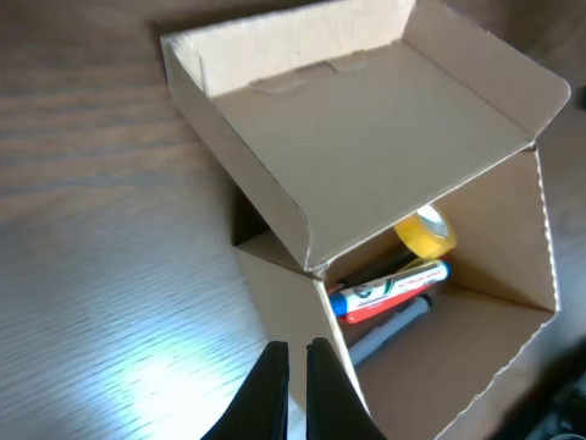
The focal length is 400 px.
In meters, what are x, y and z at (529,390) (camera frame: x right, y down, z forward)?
(0.295, 0.213, 0.488)

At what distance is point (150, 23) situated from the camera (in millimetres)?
227

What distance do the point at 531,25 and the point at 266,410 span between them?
509 mm

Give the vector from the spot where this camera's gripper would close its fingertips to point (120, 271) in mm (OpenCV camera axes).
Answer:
(-100, -4, 135)

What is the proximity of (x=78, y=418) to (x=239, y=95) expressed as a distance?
0.698ft

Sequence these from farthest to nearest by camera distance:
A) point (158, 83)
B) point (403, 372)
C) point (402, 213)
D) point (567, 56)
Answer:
point (567, 56) > point (403, 372) > point (158, 83) > point (402, 213)

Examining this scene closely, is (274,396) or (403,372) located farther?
(403,372)

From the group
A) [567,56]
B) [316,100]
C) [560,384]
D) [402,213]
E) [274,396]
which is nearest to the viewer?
[274,396]

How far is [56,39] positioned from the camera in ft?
0.669

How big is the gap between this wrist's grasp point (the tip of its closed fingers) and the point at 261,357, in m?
0.015

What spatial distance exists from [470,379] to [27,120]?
0.313 m

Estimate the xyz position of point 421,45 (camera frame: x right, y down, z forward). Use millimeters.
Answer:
(98, -133, 301)

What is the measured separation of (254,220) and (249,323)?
0.237 ft

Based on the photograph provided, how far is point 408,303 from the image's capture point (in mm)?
350

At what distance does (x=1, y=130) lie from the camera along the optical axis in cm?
19.6

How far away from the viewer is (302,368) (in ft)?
0.817

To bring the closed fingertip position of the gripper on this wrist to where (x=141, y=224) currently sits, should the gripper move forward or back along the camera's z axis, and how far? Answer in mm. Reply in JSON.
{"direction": "forward", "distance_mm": 139}

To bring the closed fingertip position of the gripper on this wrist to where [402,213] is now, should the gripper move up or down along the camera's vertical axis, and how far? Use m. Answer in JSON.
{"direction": "up", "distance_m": 0.037}

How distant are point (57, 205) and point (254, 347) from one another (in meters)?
0.156

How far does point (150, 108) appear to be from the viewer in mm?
231

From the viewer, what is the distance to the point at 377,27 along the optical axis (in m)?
0.291

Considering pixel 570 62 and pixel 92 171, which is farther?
pixel 570 62

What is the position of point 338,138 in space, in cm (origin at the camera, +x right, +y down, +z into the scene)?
(2.7, -4.8, 23.3)

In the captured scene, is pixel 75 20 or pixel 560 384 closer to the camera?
pixel 75 20

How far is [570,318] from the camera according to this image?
20.92 inches

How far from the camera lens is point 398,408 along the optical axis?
10.56 inches

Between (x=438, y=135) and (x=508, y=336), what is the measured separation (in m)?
0.166
